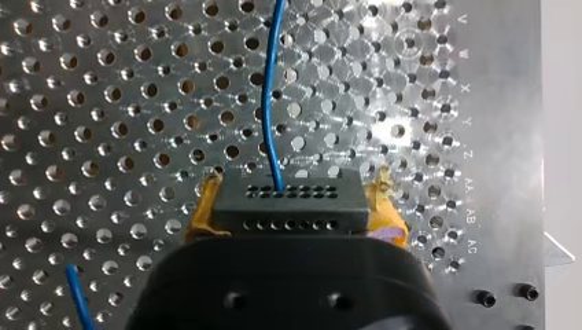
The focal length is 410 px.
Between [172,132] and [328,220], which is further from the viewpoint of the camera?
[172,132]

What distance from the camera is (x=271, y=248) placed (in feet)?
0.280

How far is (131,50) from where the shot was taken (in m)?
0.236

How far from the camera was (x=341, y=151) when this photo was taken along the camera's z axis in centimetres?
25.3

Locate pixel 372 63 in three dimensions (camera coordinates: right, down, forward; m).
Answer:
(0.048, -0.067, 0.246)

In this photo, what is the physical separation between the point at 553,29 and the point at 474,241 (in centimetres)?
14.8

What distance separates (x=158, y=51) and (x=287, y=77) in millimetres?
75

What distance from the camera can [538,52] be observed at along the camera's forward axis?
0.258m

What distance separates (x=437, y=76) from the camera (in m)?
0.251

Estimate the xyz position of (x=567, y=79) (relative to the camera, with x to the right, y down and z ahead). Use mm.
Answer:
(184, -65, 278)

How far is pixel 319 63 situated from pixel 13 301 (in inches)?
9.07

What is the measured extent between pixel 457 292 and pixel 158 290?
257mm

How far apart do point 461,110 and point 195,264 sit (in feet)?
0.734

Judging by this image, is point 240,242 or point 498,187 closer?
point 240,242

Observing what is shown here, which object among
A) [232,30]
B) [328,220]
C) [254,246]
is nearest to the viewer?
[254,246]

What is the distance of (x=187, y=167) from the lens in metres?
0.248

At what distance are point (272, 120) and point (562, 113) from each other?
198 millimetres

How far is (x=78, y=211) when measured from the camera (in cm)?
24.9

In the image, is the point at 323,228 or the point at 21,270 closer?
the point at 323,228

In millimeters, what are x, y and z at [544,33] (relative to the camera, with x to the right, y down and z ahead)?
(163, -93, 269)

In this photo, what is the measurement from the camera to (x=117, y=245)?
0.824ft

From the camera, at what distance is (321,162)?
25.4 cm

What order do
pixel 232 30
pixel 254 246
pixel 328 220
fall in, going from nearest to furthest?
pixel 254 246, pixel 328 220, pixel 232 30
